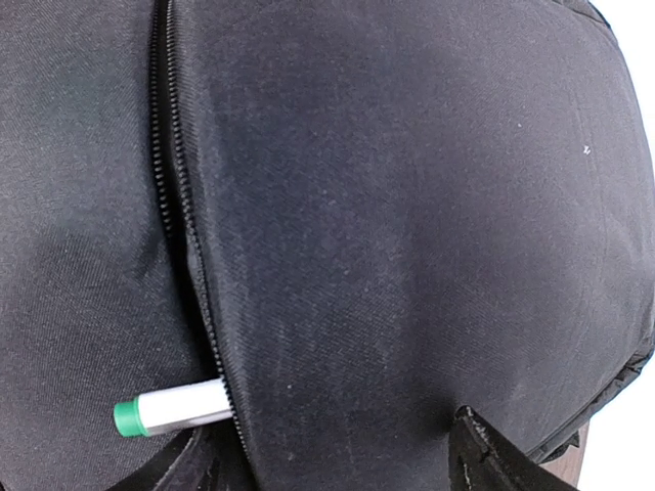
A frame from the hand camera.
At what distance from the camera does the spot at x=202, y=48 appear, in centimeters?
7.1 centimeters

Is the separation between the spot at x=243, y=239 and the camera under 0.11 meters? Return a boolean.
true

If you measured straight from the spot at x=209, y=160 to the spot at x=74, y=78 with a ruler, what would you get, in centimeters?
5.0 centimeters

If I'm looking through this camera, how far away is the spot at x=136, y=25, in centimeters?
7.1 centimeters

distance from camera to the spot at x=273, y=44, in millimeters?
76 millimeters

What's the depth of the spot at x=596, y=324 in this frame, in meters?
0.125 meters

